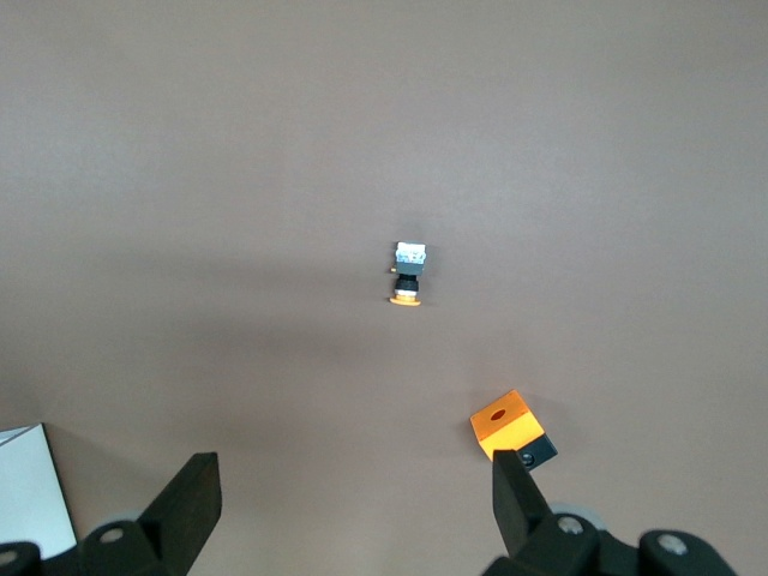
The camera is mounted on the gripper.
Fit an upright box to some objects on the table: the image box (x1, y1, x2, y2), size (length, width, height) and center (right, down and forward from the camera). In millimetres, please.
small toy figure: [390, 242, 426, 306], [75, 35, 28], [30, -18, 580] mm

